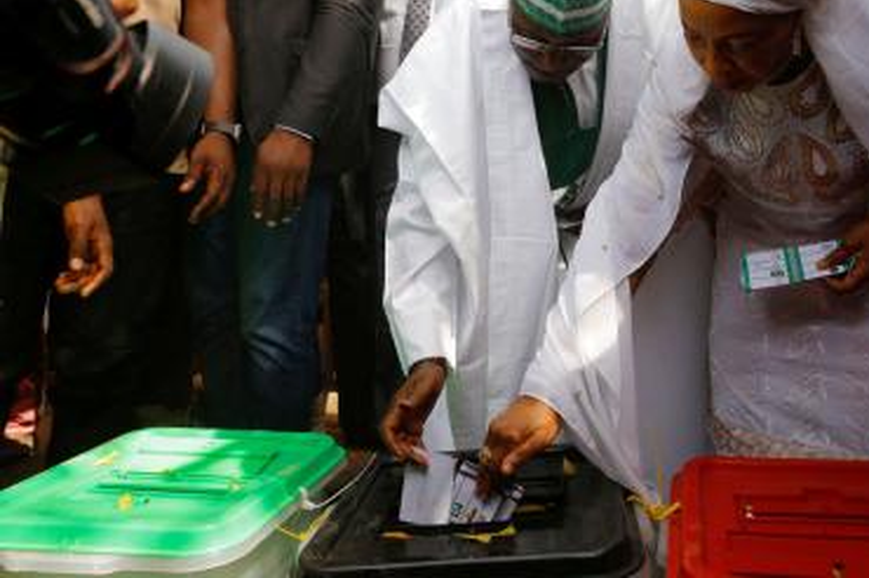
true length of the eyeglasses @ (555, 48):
0.15 m
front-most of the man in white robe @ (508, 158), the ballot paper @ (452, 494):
the ballot paper
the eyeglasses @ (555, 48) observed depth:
2.53 m
